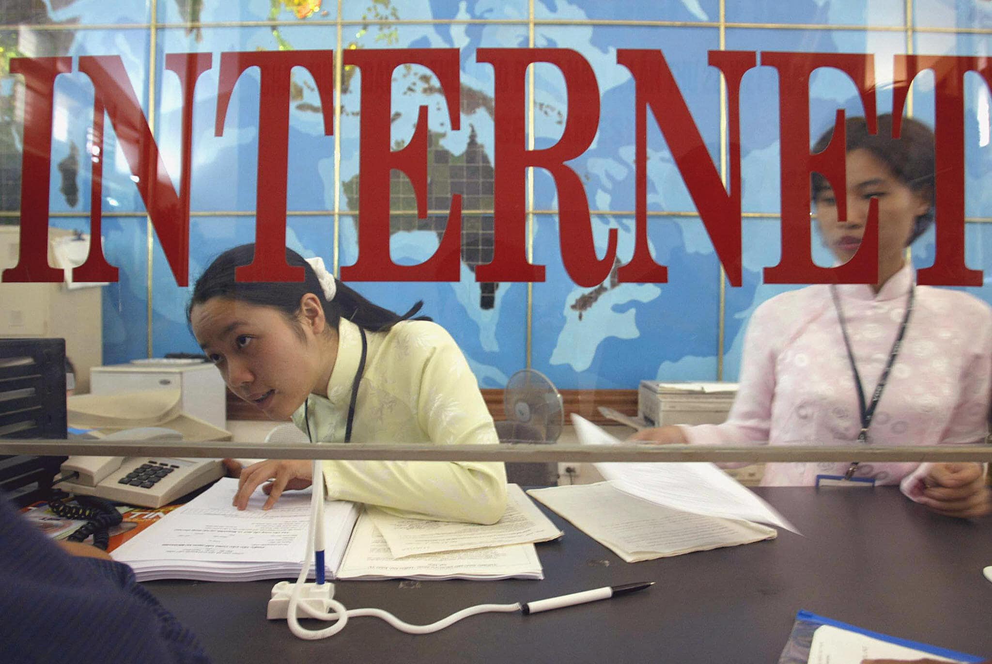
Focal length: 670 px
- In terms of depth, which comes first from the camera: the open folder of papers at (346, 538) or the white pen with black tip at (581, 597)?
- The white pen with black tip.
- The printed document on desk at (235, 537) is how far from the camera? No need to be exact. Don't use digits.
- Six hundred ninety-five millimetres.
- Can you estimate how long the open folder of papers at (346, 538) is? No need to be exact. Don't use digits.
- Four hundred fifty-six millimetres.
